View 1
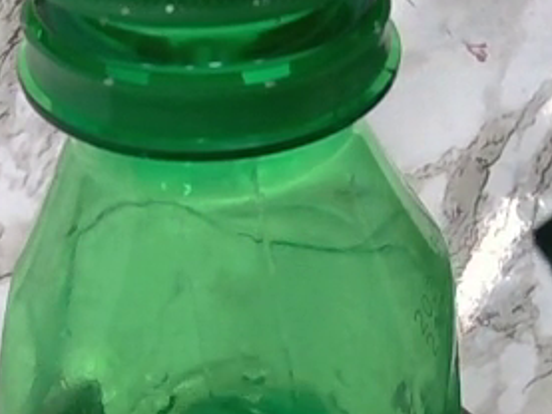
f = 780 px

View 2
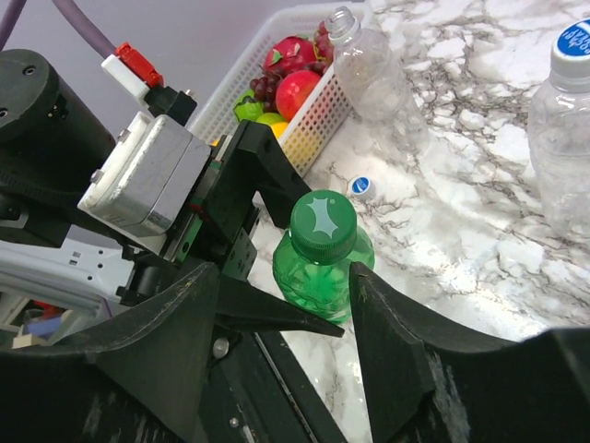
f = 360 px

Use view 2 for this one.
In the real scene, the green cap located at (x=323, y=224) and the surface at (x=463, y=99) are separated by 41 cm, point to point.
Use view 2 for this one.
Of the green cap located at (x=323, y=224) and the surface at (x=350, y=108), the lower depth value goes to the green cap located at (x=323, y=224).
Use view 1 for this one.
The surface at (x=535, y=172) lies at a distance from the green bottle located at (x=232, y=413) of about 24 cm.
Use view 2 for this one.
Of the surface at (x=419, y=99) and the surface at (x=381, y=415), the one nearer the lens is the surface at (x=381, y=415).
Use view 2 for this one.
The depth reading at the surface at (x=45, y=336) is 175 cm.
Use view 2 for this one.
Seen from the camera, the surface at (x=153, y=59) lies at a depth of 62 cm.
